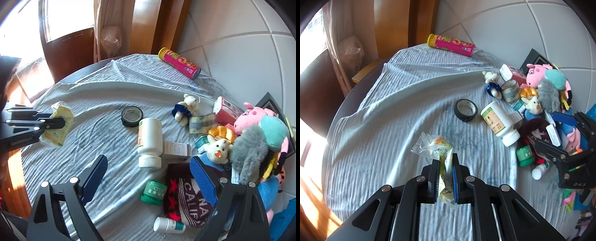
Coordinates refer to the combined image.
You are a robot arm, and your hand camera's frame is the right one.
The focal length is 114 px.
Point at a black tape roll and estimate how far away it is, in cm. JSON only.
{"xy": [465, 110], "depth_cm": 27.3}
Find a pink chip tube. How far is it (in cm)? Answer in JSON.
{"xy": [451, 44], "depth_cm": 40.5}
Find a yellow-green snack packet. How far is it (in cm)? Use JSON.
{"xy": [442, 157], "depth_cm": 10.3}
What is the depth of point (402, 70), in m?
0.32
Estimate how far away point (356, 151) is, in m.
0.19
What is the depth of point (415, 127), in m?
0.23
